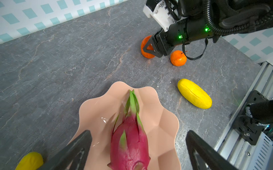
In the gripper's own frame, the dragon fruit seen at (129, 141)'s up/down displacement from the approach line is 9.7 centimetres down.
The side-to-side move that centers the gripper on the dragon fruit seen at (129, 141) is 1.5 centimetres left.
The horizontal offset in the image from the tool tip to the fruit bowl seen at (162, 117) is 6.9 centimetres right.
In camera coordinates, the fruit bowl seen at (162, 117) has a depth of 26.0 centimetres.
Along where the gripper points, the separation between its tips and the dragon fruit seen at (129, 141) is 5.9 centimetres.
